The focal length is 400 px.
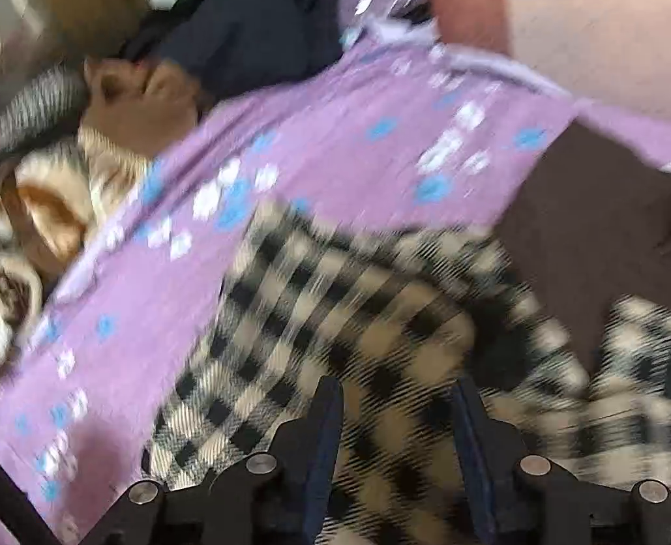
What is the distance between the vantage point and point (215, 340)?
19.8 cm

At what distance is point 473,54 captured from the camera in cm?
33.2

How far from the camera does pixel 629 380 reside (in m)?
0.138

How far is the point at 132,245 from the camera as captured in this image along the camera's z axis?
0.332 metres

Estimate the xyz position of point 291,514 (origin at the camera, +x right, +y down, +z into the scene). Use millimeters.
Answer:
(-10, 48, 70)

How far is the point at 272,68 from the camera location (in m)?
0.356

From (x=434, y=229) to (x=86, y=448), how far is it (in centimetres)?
29.8

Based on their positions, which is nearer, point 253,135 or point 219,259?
point 219,259

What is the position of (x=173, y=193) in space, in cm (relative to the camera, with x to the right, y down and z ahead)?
(-15.0, -7.1, 34.1)

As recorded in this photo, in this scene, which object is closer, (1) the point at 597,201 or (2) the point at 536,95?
(1) the point at 597,201

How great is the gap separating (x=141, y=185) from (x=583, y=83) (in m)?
0.408

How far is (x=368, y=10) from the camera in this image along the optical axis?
0.381 meters

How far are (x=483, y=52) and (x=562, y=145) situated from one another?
18.1 centimetres

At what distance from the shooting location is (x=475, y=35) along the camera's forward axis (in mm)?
321

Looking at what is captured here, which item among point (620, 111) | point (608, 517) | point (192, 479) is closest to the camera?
point (608, 517)

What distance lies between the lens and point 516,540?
0.058m

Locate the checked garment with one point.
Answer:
(374, 356)

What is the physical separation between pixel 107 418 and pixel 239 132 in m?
0.264
